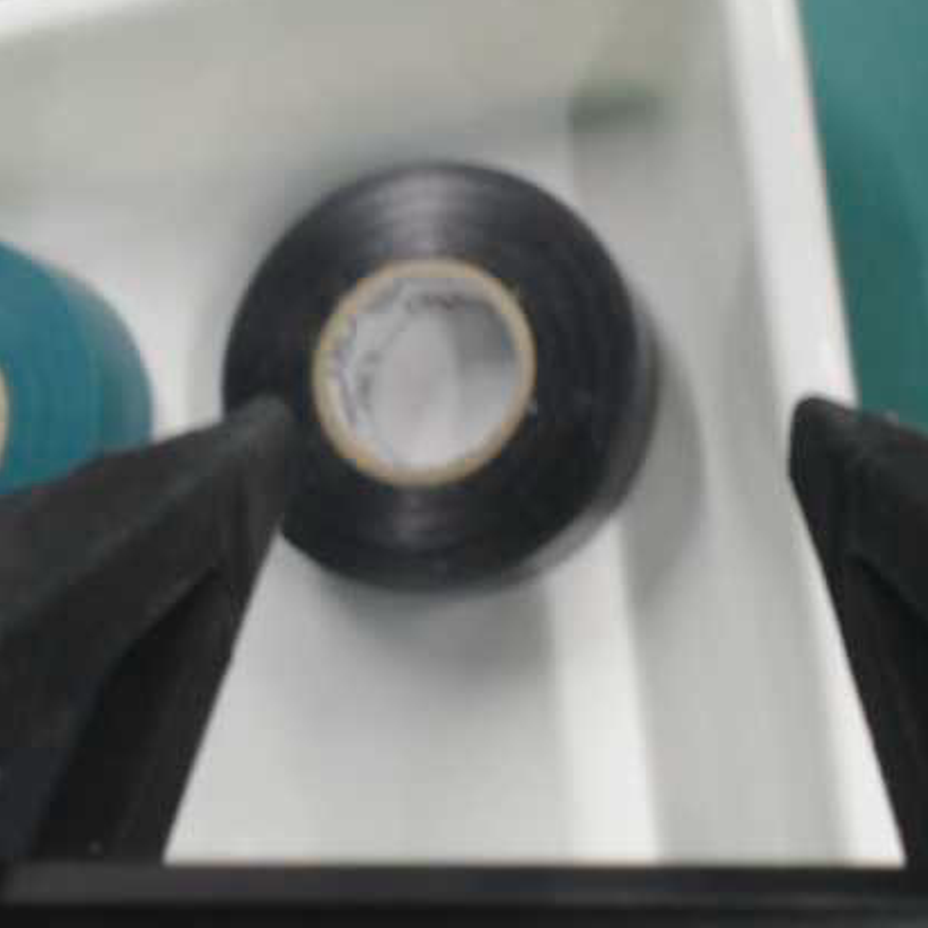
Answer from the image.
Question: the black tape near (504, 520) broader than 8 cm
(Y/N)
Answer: N

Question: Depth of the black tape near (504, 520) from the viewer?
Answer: ~21.1 cm

